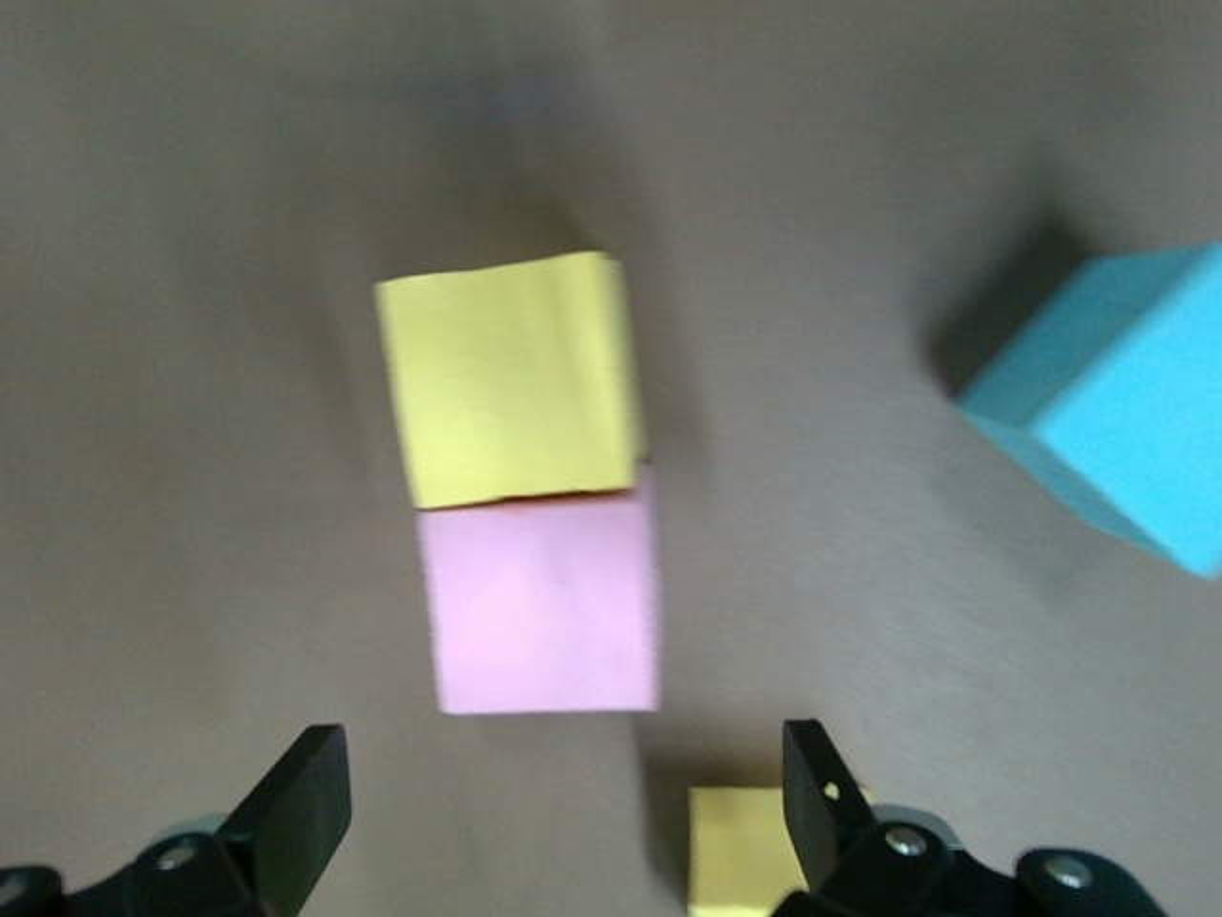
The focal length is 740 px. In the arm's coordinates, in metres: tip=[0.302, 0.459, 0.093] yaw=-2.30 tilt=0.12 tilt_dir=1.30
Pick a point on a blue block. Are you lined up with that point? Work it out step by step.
Blue block: at (1100, 400)
Going straight down, the gripper lands at: (589, 657)
Offset right in the picture: about 0.127 m
Offset up in the picture: about 0.069 m
Picture right, in the arm's axes = (cos(yaw), sin(yaw)) = (cos(-2.30), sin(-2.30)) = (-0.666, -0.746)
Picture up, in the arm's axes = (-sin(yaw), cos(yaw)) = (0.746, -0.666)
Move = offset right * picture right + offset up * picture up = 0.127 * (-0.666, -0.746) + 0.069 * (0.746, -0.666) = (-0.033, -0.141) m
New position = tip + move = (0.302, 0.459) + (-0.033, -0.141) = (0.269, 0.318) m
Distance to move = sqrt((-0.033)^2 + (-0.141)^2) = 0.145 m
Lined up (within 0.02 m)? 0.145 >= 0.02, so no
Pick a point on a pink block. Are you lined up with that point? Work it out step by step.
Pink block: at (541, 583)
Going straight down, the gripper lands at: (589, 657)
Offset right in the picture: about -0.013 m
Offset up in the picture: about 0.021 m
Picture right, in the arm's axes = (cos(yaw), sin(yaw)) = (cos(-2.30), sin(-2.30)) = (-0.666, -0.746)
Picture up, in the arm's axes = (-sin(yaw), cos(yaw)) = (0.746, -0.666)
Move = offset right * picture right + offset up * picture up = -0.013 * (-0.666, -0.746) + 0.021 * (0.746, -0.666) = (0.024, -0.004) m
New position = tip + move = (0.302, 0.459) + (0.024, -0.004) = (0.326, 0.455) m
Distance to move = sqrt(0.024^2 + (-0.004)^2) = 0.024 m
Lined up (within 0.02 m)? 0.024 >= 0.02, so no
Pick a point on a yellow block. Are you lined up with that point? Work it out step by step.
Yellow block: at (510, 354)
Going straight down, the gripper lands at: (589, 657)
Offset right in the picture: about -0.019 m
Offset up in the picture: about 0.082 m
Picture right, in the arm's axes = (cos(yaw), sin(yaw)) = (cos(-2.30), sin(-2.30)) = (-0.666, -0.746)
Picture up, in the arm's axes = (-sin(yaw), cos(yaw)) = (0.746, -0.666)
Move = offset right * picture right + offset up * picture up = -0.019 * (-0.666, -0.746) + 0.082 * (0.746, -0.666) = (0.074, -0.040) m
New position = tip + move = (0.302, 0.459) + (0.074, -0.040) = (0.376, 0.419) m
Distance to move = sqrt(0.074^2 + (-0.040)^2) = 0.084 m
Lined up (within 0.02 m)? 0.084 >= 0.02, so no
